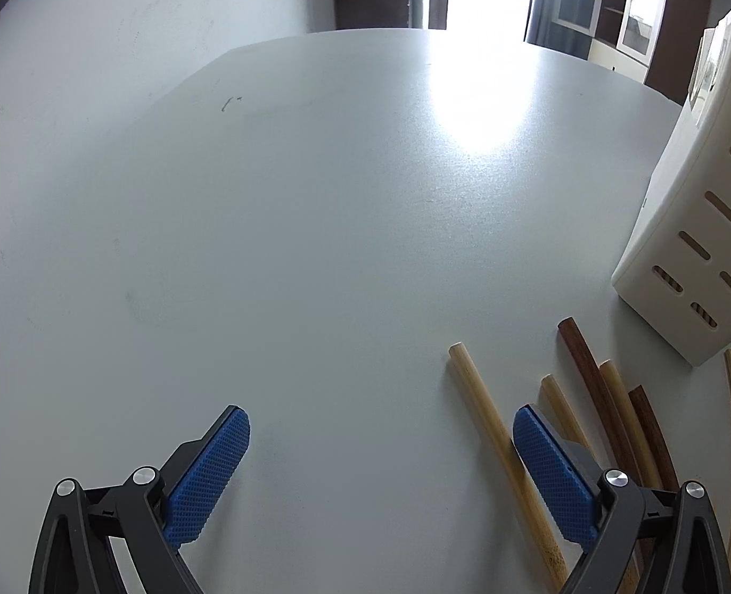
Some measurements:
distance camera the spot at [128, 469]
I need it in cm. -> About 13.2 cm.
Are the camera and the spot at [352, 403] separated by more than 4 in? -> yes
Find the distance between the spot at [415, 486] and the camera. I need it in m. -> The spot at [415, 486] sits about 0.126 m away.
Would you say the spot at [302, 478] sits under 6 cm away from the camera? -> no
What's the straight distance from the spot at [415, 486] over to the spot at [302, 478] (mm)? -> My estimate is 51 mm.
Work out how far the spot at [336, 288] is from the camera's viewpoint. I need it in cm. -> Roughly 18.4 cm.
